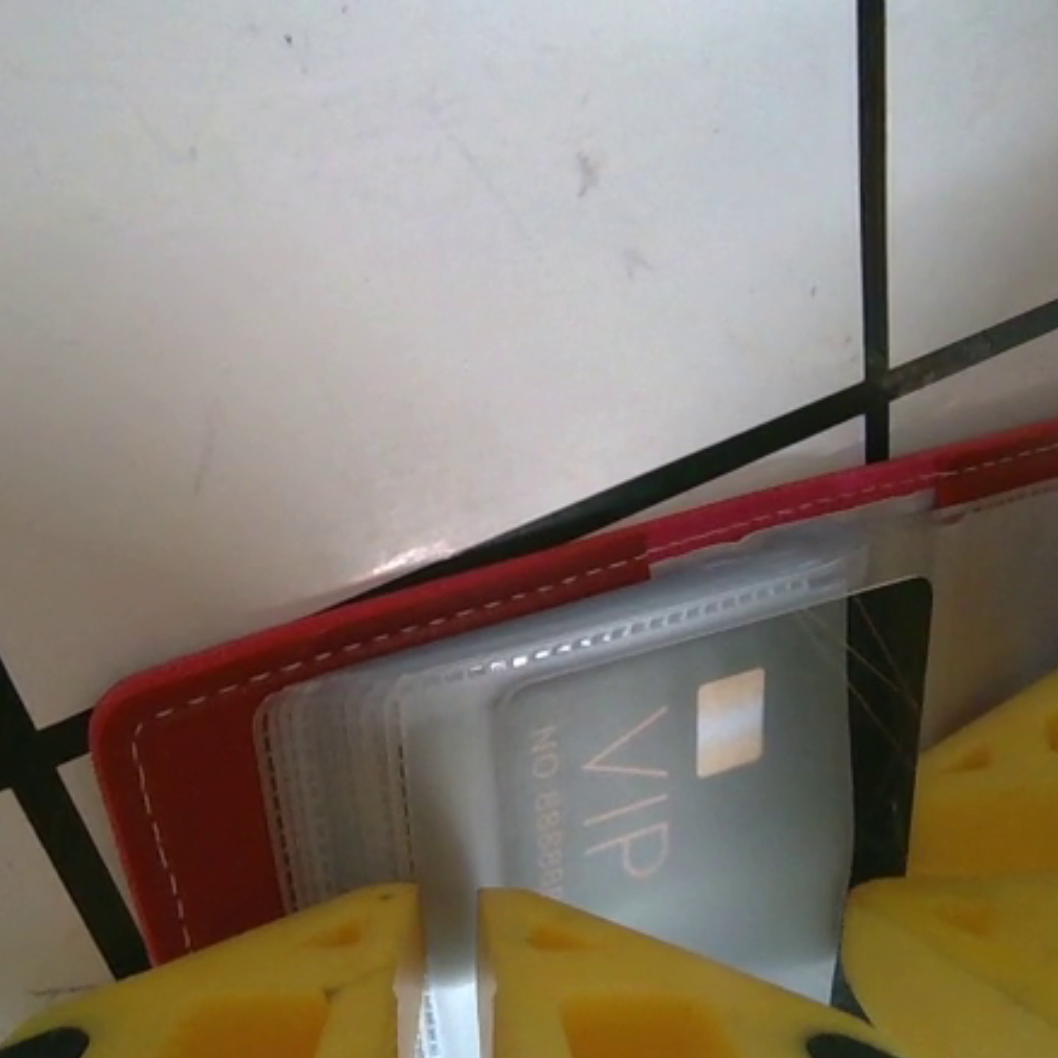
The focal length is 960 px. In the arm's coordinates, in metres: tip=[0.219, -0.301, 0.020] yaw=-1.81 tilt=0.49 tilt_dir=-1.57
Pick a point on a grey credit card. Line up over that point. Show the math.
Grey credit card: pixel (673, 777)
Where the gripper would land: (443, 927)
Error right in the image ≈ 0.025 m
Error up in the image ≈ 0.011 m
Image right, in the arm's axes = (cos(yaw), sin(yaw)) = (cos(-1.81), sin(-1.81)) = (-0.237, -0.972)
Image up, in the arm's axes = (-sin(yaw), cos(yaw)) = (0.972, -0.237)
Move = error right × image right + error up × image up = 0.025 × (-0.237, -0.972) + 0.011 × (0.972, -0.237) = (0.005, -0.027) m
Target = tip + move = (0.219, -0.301) + (0.005, -0.027) = (0.224, -0.328) m
Distance to move = √(0.005² + (-0.027)²) = 0.027 m
Lined up before the move (within 0.02 m)? 0.027 ≥ 0.02, so no
